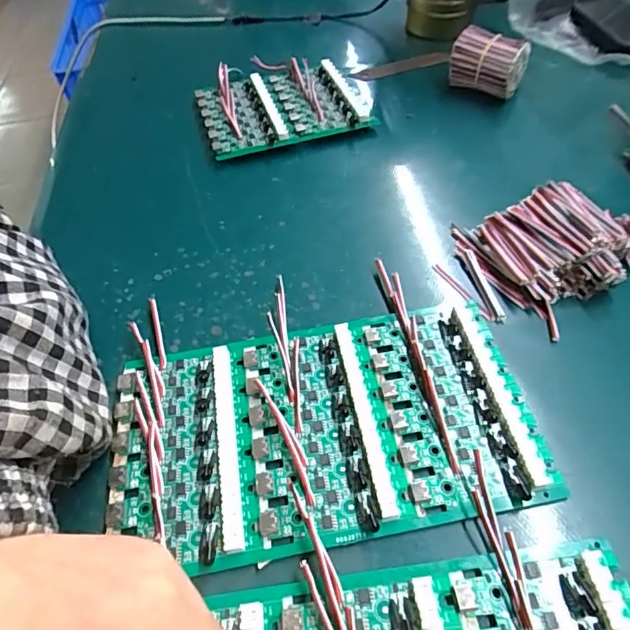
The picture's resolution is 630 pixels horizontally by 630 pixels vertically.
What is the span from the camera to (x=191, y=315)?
0.271 meters

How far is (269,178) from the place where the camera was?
1.132 ft

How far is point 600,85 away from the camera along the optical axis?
0.406 metres

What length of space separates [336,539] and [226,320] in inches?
5.05

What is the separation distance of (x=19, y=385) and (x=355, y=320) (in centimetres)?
15.6

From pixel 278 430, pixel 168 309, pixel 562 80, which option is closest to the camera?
pixel 278 430

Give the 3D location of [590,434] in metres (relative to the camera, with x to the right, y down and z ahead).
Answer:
(0.125, 0.054, 0.218)

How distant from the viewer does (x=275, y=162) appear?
35.8 centimetres

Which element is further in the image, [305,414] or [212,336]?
[212,336]

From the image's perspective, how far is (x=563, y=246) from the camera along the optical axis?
0.833ft

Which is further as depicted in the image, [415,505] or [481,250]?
[481,250]

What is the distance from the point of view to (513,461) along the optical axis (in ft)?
0.660

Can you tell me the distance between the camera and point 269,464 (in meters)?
0.211

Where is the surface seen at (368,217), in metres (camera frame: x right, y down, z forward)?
(0.034, -0.063, 0.310)

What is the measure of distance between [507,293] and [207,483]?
184mm

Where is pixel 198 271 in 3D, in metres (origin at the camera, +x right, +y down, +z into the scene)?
(-0.071, -0.026, 0.292)

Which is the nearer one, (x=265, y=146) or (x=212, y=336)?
(x=212, y=336)

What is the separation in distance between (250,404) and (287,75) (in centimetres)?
30.6

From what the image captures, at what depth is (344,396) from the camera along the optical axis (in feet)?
0.738

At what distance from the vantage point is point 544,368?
0.785ft

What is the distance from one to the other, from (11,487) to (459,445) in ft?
0.568

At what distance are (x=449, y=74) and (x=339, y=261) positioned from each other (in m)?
0.213

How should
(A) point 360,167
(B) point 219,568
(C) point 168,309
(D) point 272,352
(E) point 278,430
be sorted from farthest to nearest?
(A) point 360,167, (C) point 168,309, (D) point 272,352, (E) point 278,430, (B) point 219,568
